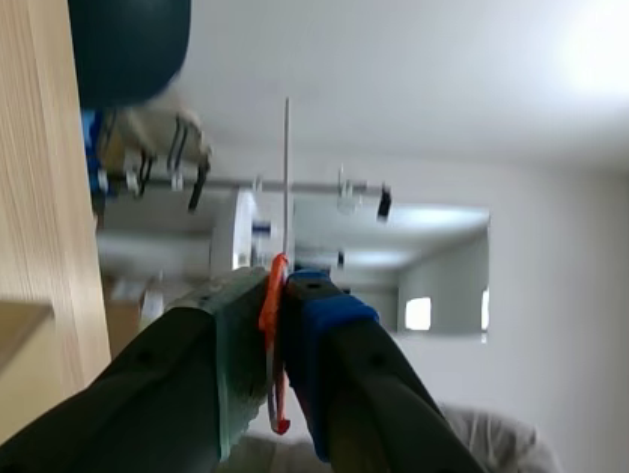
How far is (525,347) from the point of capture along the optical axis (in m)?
2.512

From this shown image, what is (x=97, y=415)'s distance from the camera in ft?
0.240

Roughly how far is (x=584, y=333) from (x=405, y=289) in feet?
2.720

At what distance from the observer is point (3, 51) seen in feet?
1.218

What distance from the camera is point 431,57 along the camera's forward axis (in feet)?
5.782

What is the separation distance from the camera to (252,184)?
6.232 ft

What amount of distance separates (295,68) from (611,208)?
1.618 m

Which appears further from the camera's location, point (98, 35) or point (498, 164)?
point (498, 164)

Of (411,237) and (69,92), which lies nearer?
(69,92)

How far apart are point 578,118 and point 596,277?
81.9cm

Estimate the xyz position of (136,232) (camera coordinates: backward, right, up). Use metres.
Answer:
(-2.488, -0.744, 0.013)

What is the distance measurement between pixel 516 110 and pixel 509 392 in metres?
1.203

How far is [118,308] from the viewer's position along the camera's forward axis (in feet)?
6.957

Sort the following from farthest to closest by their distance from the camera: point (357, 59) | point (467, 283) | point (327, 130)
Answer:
point (467, 283), point (327, 130), point (357, 59)

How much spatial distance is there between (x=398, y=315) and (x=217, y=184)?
50.84 inches

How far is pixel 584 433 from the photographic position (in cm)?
245.7

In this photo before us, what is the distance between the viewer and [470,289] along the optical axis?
2.642 meters

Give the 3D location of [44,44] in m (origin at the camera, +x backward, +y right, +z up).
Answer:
(-0.428, -0.191, 0.135)

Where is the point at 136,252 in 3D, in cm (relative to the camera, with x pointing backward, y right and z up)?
(-239.8, -71.8, -6.6)

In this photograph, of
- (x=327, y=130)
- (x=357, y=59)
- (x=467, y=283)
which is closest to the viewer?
(x=357, y=59)

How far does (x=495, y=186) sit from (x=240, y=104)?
118.5 cm

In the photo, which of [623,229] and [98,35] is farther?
[623,229]

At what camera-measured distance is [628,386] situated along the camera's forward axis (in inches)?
97.85
